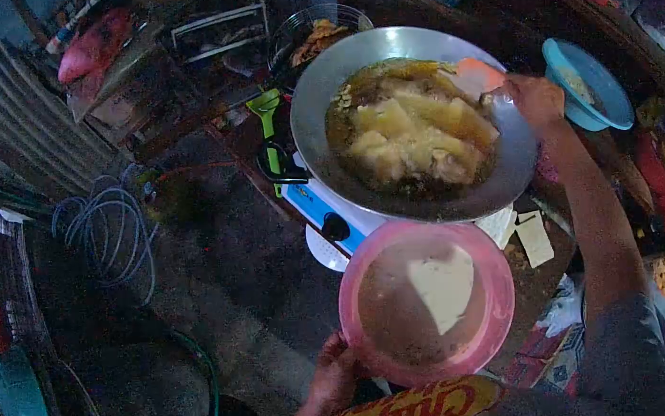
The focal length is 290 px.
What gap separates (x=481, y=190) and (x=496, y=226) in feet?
0.504

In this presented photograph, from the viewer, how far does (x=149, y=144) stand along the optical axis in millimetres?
1440

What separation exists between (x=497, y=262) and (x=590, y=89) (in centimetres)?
61.1

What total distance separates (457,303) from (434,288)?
44 millimetres

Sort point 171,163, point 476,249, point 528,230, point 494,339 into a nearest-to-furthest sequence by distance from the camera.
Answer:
1. point 494,339
2. point 476,249
3. point 528,230
4. point 171,163

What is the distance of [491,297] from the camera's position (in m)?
0.376

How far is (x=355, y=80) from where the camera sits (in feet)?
1.622

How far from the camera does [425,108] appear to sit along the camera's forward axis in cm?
45.4

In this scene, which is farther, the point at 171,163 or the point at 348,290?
the point at 171,163

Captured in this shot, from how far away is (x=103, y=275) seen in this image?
4.467ft

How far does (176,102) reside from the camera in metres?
1.434

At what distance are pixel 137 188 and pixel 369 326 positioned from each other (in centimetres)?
156.7

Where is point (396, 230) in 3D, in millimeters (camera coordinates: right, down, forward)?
(96, 33, 433)

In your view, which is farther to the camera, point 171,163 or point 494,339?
point 171,163

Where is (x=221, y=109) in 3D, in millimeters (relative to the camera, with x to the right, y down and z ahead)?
(-594, -522, 1407)

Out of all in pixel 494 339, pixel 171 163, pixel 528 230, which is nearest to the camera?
pixel 494 339

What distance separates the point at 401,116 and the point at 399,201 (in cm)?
14.5

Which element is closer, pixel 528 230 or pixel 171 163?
pixel 528 230

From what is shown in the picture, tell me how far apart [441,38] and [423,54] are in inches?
1.98

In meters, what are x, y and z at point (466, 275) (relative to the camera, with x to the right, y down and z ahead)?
(0.204, 0.101, 0.406)

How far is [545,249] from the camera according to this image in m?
0.502

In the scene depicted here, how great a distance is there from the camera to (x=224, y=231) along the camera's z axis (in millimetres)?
1261

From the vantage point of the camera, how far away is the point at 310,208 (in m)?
0.546
